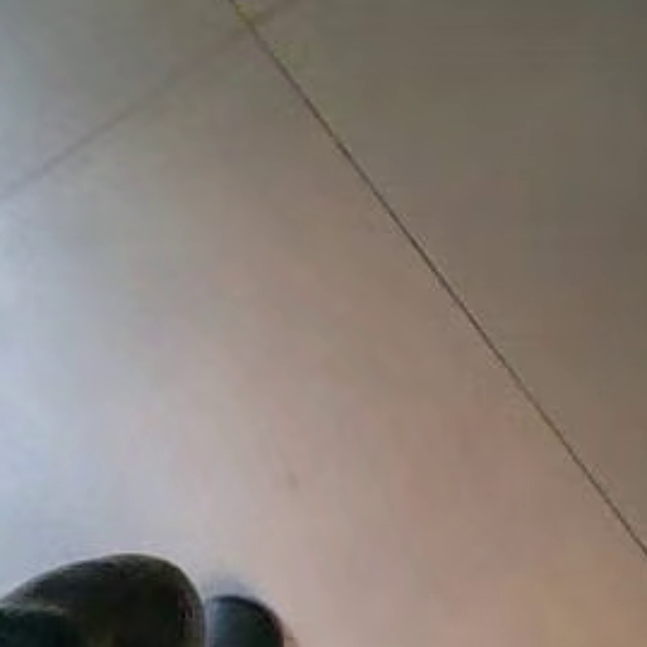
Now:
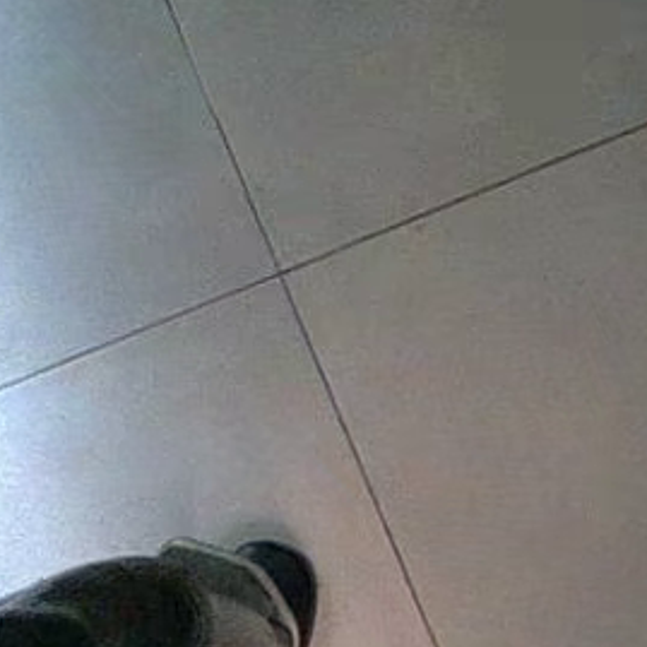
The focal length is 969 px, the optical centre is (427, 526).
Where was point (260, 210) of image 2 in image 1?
out of view
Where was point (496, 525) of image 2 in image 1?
[508, 205]
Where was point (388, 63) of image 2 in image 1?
out of view
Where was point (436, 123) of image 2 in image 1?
out of view
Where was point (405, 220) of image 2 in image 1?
out of view
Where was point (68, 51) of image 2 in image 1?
out of view
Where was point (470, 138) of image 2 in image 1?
out of view
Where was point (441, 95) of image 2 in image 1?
out of view
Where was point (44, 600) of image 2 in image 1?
on the gripper
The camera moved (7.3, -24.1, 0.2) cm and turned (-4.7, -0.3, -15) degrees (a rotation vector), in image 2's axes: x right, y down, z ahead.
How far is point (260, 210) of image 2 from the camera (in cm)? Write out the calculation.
Match in image 1: out of view, so can't triangulate
Estimated depth ≈ 58.8 cm
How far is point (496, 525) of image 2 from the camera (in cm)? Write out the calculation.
Match in image 1: (508, 205)
Lens distortion: small
Corrected for the turn = (508, 205) rotated by (4.7, 0.3, 15) degrees = (609, 149)
Parallax in y = 149 − 525 = -376 px
Pixels from centre = 149 − 526 = -377 px
Depth = (focal length × move down − pixels from centre × move ahead) ÷ parallax = (969 × (-24.1) − (-377) × 0.2) ÷ (-376) = (-23352.9 − (-75.4)) ÷ (-376) = -23277.5 ÷ (-376) = 61.9 cm
